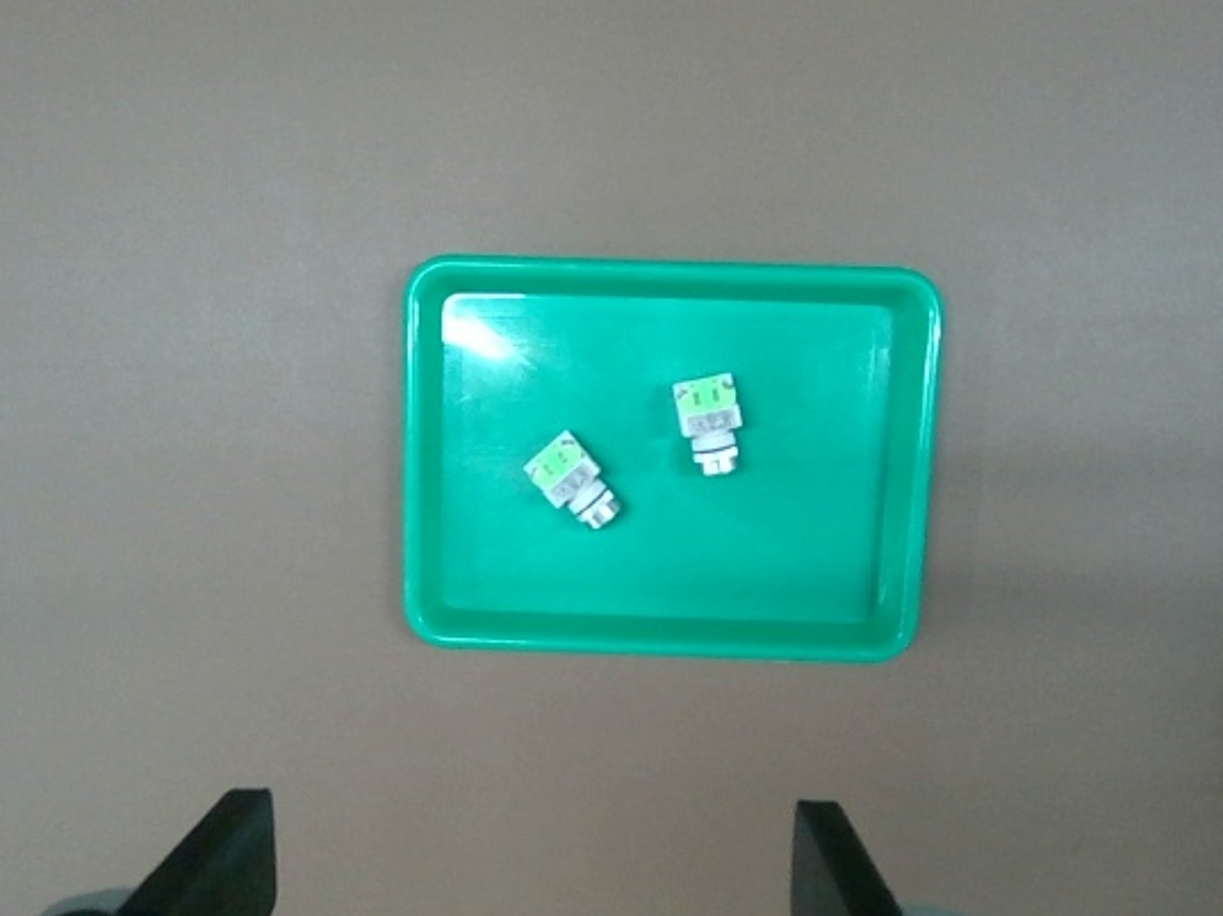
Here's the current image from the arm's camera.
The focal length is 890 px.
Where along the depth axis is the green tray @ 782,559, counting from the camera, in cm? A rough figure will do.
60
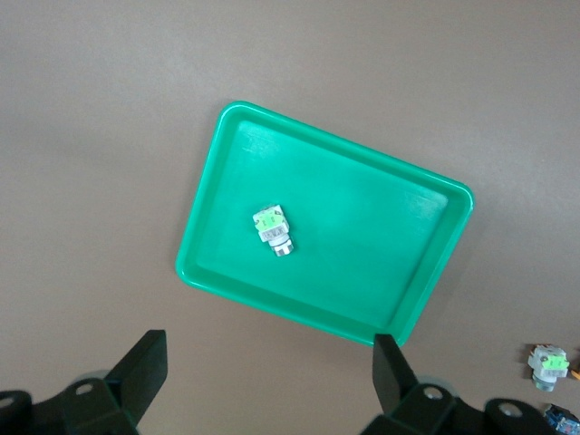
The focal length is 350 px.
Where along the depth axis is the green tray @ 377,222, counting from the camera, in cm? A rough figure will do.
48
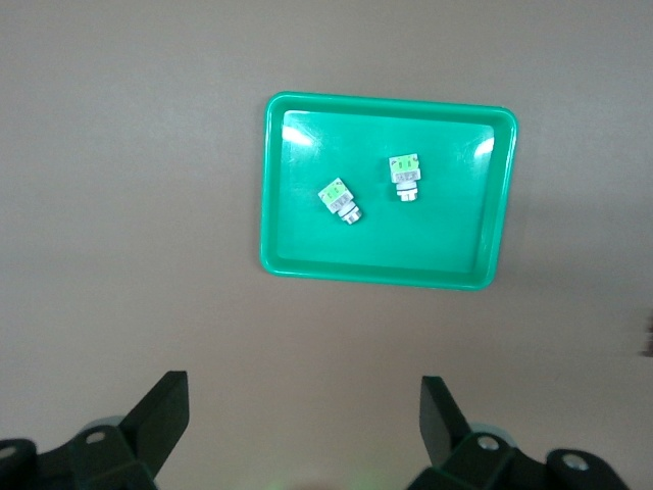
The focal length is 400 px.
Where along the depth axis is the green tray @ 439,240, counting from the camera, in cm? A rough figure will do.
58
